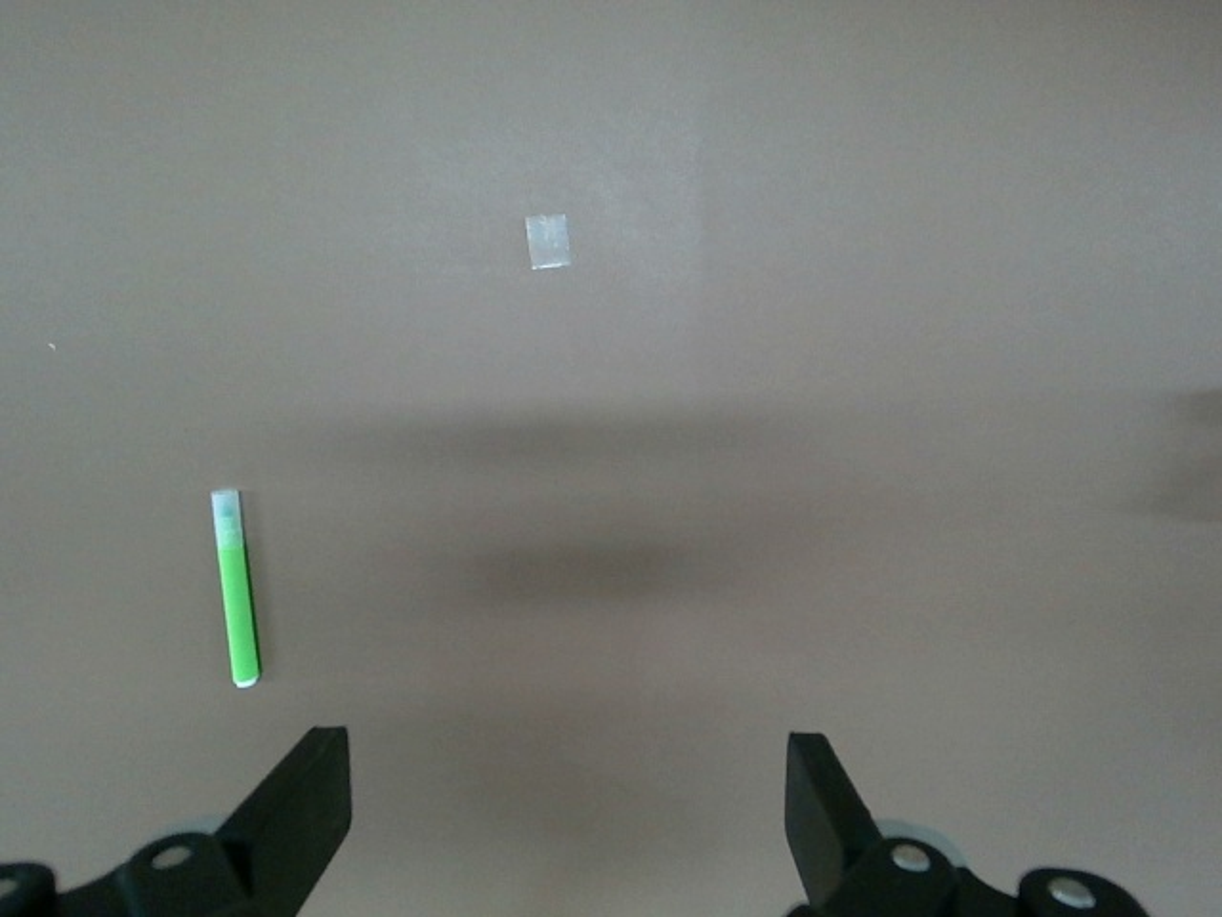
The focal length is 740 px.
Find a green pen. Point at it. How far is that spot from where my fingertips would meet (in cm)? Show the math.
Where the fingertips would meet: pixel (570, 746), depth: about 16.4 cm
Green pen: pixel (226, 501), depth: about 46.4 cm
Forward = object depth - fingertip depth = 46.4 - 16.4 = 30.0 cm
Right of the fingertips: about -23.6 cm
Down from the fingertips: about -4.0 cm
Total distance = sqrt(forward^2 + right^2 + down^2) = sqrt(30.0^2 + (-23.6)^2 + (-4.0)^2) = 38.4 cm
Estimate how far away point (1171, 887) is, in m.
0.56
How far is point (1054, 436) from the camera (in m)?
0.48
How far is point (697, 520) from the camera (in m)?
0.48
